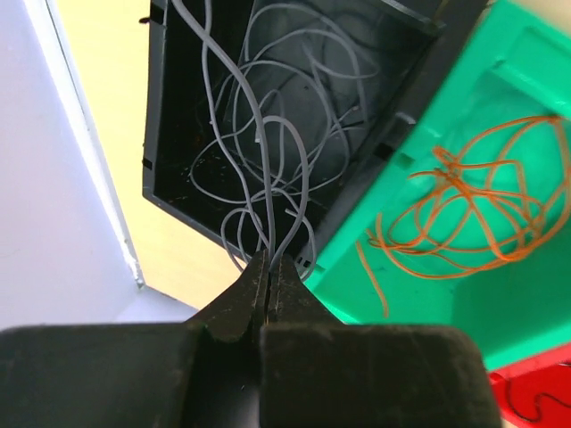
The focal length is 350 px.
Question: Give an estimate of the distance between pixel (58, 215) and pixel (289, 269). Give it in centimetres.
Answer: roughly 36 cm

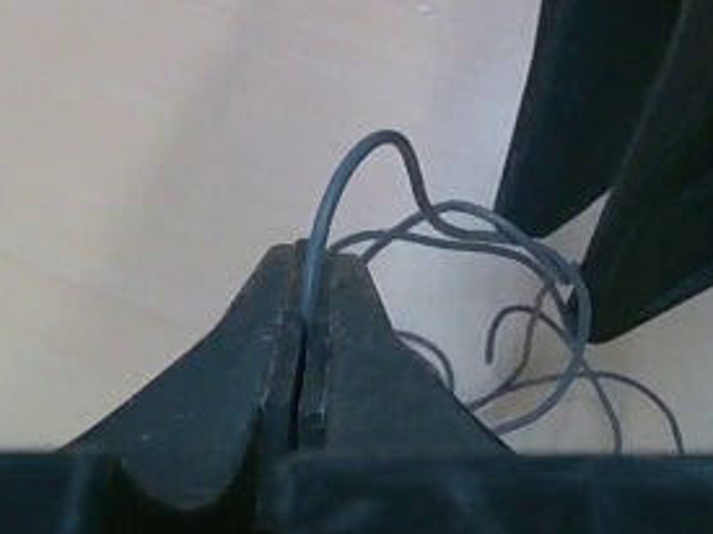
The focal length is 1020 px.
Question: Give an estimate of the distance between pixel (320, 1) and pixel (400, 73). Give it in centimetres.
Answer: roughly 4 cm

